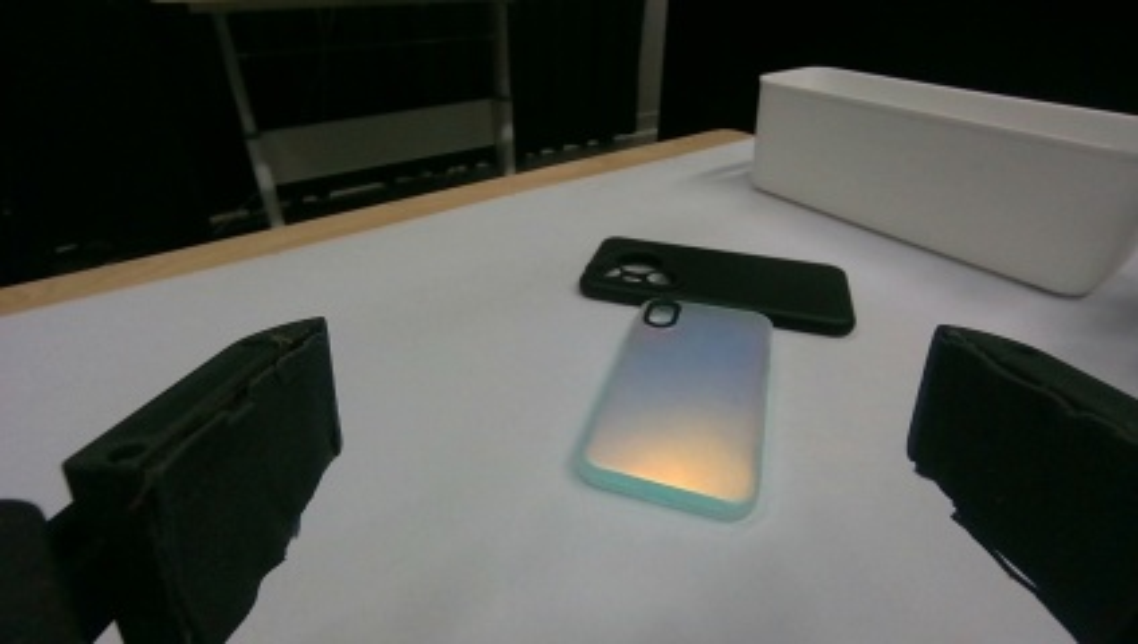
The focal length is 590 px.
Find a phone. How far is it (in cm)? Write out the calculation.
Pixel: (669, 449)
Edges: (607, 383), (763, 422)
Apparent size = √((763 − 607)² + (422 − 383)²) = 161 px
Actual size ≈ 7.4 cm
Distance from the camera = focal length × actual size ÷ apparent size = 590 × 7.4 ÷ 161 = 27.1 cm
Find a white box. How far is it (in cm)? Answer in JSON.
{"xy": [986, 175], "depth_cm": 37.4}
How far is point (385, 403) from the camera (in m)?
0.282
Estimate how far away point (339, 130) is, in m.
1.647
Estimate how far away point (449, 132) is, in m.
1.858
